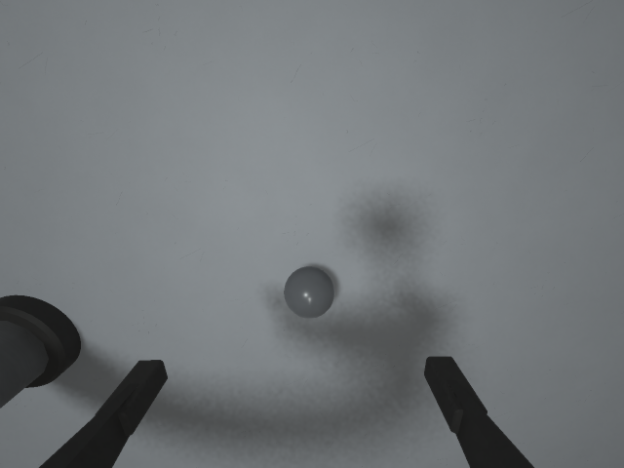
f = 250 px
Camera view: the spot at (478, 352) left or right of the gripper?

right

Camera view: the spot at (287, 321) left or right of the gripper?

left

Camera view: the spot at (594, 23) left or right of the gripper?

right

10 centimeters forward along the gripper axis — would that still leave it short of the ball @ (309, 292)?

no

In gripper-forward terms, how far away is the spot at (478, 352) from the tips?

roughly 128 millimeters

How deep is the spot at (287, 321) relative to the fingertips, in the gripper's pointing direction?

roughly 123 millimeters

